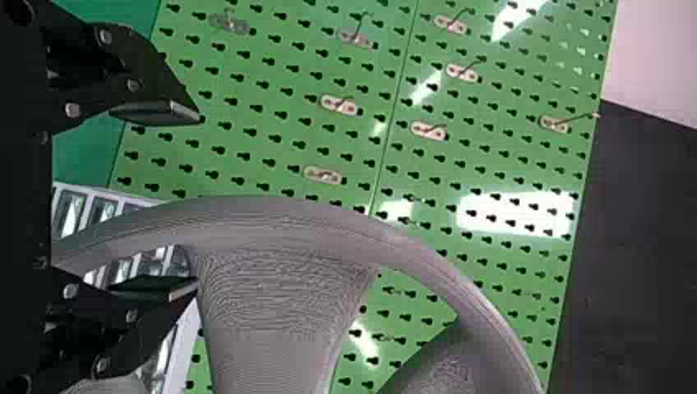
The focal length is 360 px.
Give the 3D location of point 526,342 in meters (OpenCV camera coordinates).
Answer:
(0.410, 0.327, 0.805)

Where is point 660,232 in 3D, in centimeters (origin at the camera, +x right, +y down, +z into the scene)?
(83.9, 8.8, 94.4)

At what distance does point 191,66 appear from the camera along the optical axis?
70.2 cm

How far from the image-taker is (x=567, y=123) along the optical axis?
831 millimetres

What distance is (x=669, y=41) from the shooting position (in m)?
0.949

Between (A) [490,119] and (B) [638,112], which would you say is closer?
(A) [490,119]

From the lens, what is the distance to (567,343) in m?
0.890

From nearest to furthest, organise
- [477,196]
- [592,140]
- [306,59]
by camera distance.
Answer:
[306,59] < [477,196] < [592,140]

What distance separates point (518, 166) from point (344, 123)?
1.346ft

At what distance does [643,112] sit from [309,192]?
916 mm

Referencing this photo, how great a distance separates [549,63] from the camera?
832 millimetres

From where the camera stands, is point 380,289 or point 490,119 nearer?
point 380,289

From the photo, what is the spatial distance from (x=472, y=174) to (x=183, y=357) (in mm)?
666

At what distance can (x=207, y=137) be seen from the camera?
0.690m

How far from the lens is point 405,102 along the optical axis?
77.8 centimetres

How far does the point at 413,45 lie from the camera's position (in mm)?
772

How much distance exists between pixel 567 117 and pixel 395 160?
17.45 inches
